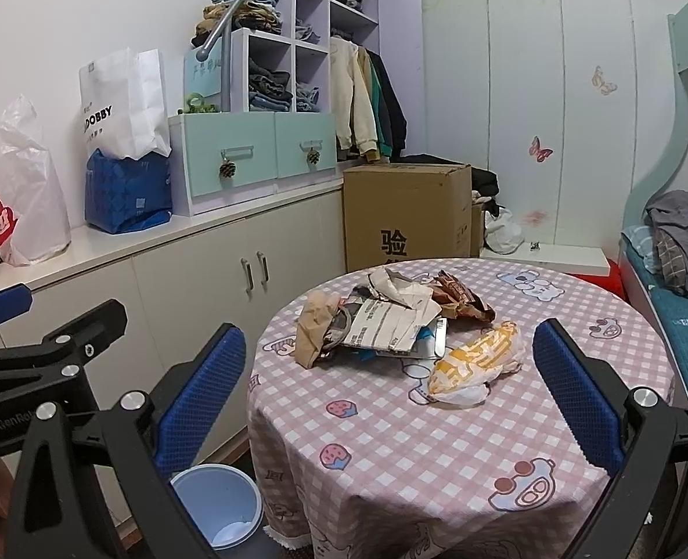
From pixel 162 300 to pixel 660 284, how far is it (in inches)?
63.76

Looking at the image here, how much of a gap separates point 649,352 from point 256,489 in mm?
776

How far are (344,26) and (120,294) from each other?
65.85 inches

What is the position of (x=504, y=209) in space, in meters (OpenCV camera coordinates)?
(0.793, -0.334, 1.629)

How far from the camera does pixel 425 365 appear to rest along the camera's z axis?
0.406 metres

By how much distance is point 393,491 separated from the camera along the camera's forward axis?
250 millimetres

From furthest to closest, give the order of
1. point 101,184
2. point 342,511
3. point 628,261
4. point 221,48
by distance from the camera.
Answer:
point 628,261 → point 221,48 → point 101,184 → point 342,511

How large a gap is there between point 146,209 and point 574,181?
181.7 centimetres

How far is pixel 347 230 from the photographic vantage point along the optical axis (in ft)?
4.672

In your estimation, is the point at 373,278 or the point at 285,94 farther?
the point at 285,94

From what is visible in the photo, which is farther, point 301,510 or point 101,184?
point 101,184

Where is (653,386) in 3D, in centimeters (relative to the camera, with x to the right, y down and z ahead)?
(33.0, 13.9, 27.4)

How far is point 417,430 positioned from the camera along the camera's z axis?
0.311 metres

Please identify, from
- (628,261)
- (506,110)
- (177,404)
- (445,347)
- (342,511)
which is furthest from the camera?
(506,110)

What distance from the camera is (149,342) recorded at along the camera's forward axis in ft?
2.597

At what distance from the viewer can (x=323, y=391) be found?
0.379 m

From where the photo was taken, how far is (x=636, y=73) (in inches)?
42.00

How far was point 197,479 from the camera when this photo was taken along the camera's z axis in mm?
742

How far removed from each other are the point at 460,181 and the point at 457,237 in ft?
0.683

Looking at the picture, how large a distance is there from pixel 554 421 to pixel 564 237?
164.3 centimetres

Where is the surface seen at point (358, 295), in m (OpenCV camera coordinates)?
(0.019, 0.021, 0.474)

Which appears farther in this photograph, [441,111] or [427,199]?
[441,111]

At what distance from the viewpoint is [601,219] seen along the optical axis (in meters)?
1.451
